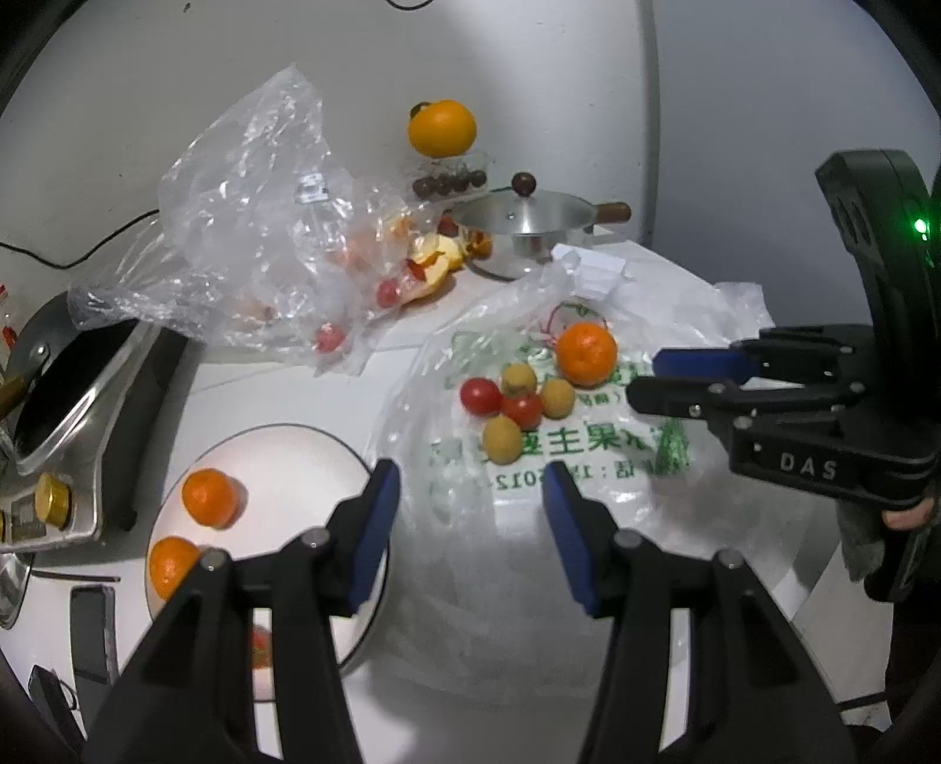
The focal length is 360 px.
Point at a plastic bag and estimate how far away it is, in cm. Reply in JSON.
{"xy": [485, 616], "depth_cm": 14.9}
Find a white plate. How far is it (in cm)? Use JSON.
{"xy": [295, 473], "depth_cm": 21.0}
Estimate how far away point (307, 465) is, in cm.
20.9
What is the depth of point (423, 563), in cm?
17.3
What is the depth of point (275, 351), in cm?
31.4
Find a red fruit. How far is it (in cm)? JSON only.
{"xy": [481, 399], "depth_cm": 22.8}
